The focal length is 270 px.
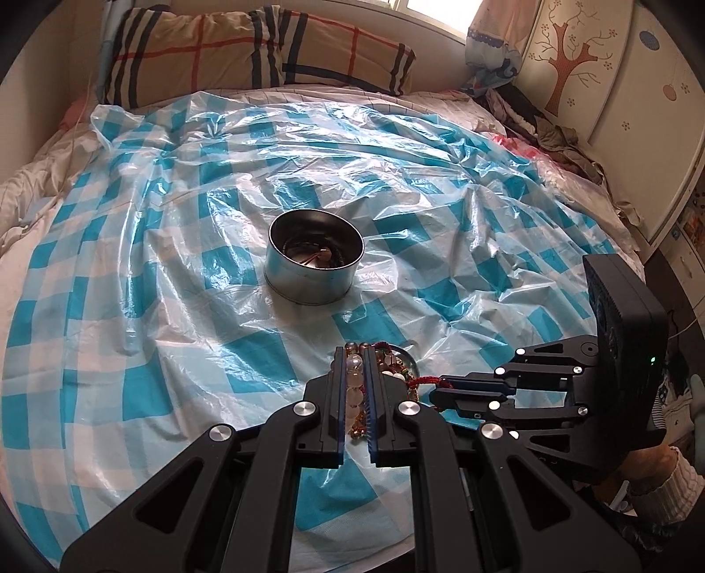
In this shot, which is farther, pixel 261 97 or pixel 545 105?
pixel 545 105

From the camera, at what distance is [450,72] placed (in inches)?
39.18

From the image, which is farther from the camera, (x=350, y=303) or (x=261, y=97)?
(x=261, y=97)

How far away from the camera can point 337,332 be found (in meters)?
0.249

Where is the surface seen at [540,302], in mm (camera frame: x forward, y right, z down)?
(309, 264, 21)

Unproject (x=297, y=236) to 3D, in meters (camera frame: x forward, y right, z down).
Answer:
(0.294, -0.059, -0.057)

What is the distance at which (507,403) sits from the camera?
14.1 cm

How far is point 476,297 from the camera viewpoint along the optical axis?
0.996 ft

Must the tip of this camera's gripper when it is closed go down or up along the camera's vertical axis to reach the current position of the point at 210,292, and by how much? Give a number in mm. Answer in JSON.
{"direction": "up", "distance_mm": 29}

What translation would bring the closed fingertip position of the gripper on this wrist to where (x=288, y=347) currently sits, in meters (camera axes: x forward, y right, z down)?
(0.092, -0.052, 0.017)

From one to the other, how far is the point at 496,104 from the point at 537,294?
4.128ft

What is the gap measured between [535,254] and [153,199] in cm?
62.0

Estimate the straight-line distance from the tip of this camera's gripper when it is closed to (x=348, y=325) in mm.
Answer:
125

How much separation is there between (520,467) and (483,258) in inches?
13.58

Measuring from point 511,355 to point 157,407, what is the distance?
32.7 cm

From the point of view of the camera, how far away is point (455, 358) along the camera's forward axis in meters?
0.236

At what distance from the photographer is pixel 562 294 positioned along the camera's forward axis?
294 mm

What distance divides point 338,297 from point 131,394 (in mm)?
221

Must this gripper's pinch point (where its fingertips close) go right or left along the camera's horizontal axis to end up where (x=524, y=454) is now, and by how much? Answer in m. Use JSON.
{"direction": "right", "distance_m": 0.048}

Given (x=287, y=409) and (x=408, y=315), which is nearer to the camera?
(x=287, y=409)

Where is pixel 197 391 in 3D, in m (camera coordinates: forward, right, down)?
(0.161, -0.108, 0.074)

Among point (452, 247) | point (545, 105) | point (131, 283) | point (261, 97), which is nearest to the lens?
point (131, 283)

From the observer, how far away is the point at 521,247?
39.7 cm

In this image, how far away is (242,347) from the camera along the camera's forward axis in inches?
8.47

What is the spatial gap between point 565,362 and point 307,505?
0.206 m

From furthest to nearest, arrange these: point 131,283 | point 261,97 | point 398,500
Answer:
point 261,97
point 131,283
point 398,500

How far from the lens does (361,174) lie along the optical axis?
412 millimetres
